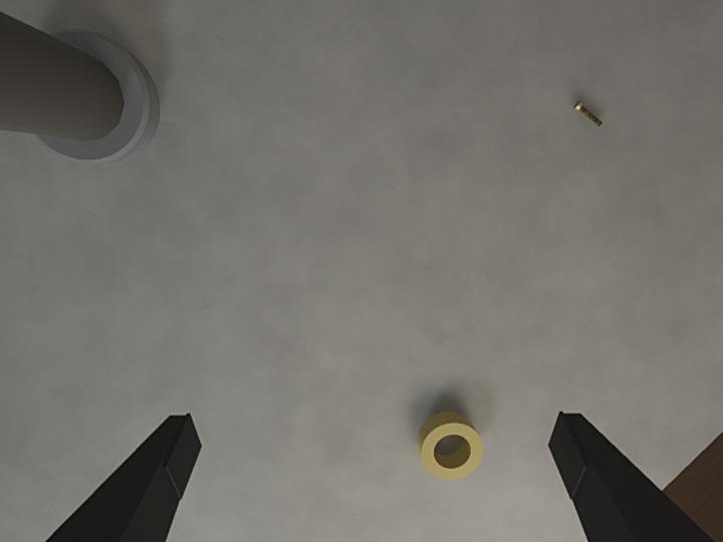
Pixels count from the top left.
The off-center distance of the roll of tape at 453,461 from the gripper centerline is 0.075 m to the right.
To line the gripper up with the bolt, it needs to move 0.166 m to the right.
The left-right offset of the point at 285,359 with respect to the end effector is 0.070 m to the left.
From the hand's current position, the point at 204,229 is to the left.
